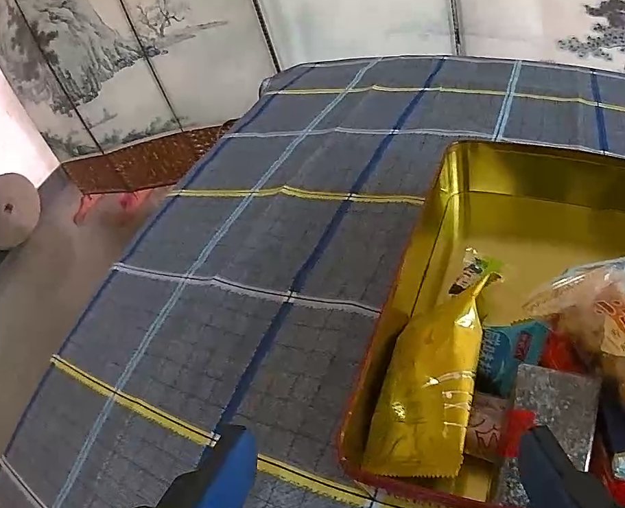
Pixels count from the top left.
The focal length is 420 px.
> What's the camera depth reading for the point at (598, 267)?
0.179 m
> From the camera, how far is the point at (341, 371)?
0.234 m
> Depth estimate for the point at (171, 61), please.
1.241 m
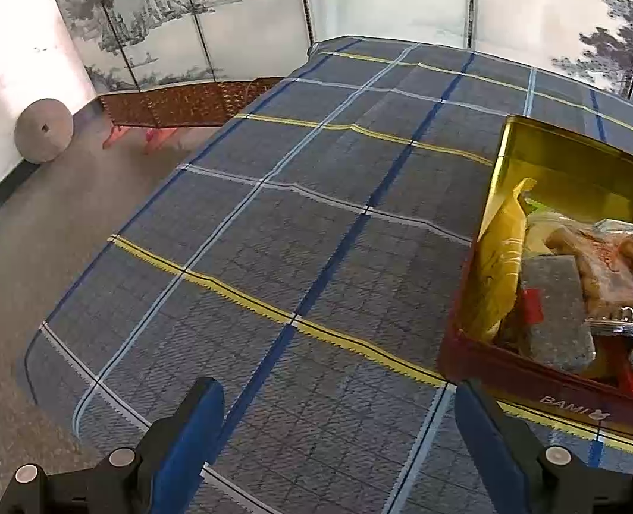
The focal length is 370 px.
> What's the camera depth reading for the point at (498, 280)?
0.156 m
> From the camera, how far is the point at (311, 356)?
0.212 m
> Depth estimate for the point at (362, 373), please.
0.200 m
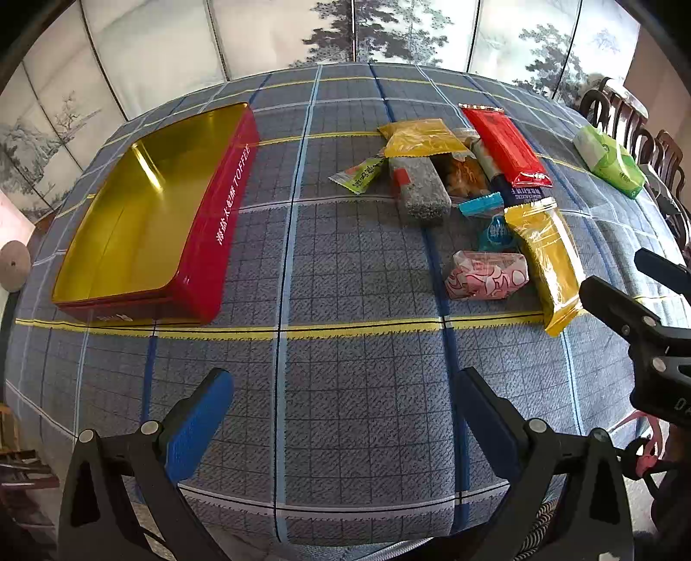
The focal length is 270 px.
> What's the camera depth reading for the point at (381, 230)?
0.191 m
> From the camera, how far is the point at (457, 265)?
0.144 m
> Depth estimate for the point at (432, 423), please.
0.128 m
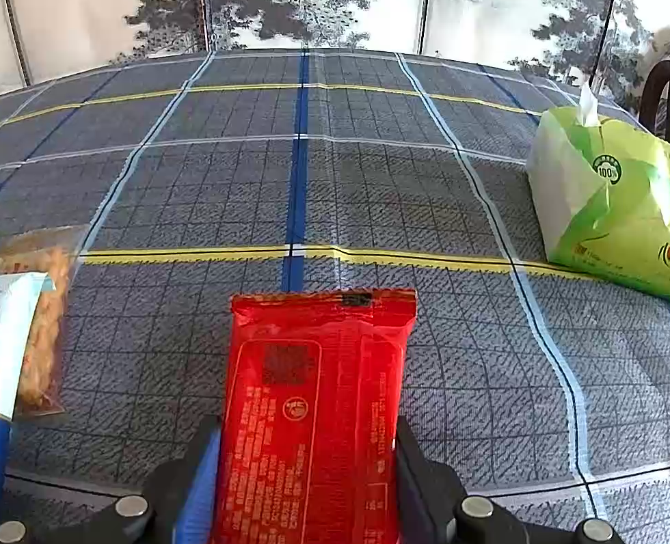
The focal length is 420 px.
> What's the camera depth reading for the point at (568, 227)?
0.173 m
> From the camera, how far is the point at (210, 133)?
0.262 m
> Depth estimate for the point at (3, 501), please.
0.090 m
